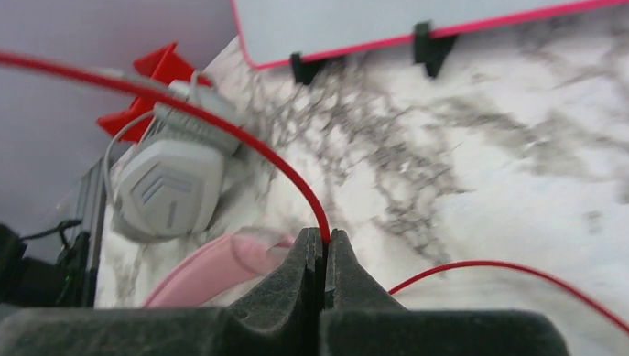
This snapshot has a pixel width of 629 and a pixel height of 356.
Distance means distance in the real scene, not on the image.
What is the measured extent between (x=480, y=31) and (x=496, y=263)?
0.637 feet

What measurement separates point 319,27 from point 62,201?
668mm

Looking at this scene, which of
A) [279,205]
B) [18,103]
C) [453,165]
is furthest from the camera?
[18,103]

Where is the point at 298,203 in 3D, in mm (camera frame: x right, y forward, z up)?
(-14, 349, -22)

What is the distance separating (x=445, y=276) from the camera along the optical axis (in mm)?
229

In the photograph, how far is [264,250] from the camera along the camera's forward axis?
278 mm

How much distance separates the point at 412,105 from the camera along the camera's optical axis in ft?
1.042

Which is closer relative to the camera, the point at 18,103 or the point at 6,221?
the point at 18,103

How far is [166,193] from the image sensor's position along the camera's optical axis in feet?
1.206

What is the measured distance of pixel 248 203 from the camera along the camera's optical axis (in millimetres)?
396

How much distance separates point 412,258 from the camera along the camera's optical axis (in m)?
0.249

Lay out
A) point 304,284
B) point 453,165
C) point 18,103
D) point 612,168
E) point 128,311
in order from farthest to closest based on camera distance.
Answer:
1. point 18,103
2. point 453,165
3. point 612,168
4. point 304,284
5. point 128,311

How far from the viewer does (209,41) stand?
700 mm

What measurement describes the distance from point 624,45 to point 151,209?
385mm

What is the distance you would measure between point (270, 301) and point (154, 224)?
34.1 centimetres

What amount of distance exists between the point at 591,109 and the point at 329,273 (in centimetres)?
21.1

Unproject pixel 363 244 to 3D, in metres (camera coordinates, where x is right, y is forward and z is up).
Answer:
(0.035, 0.280, -0.048)

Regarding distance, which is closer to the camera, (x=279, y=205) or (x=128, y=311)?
(x=128, y=311)

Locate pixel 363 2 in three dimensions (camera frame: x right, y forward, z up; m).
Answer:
(0.043, 0.340, 0.150)

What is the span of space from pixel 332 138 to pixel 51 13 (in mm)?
518

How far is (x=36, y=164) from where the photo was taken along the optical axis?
746mm

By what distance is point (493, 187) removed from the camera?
0.238 metres
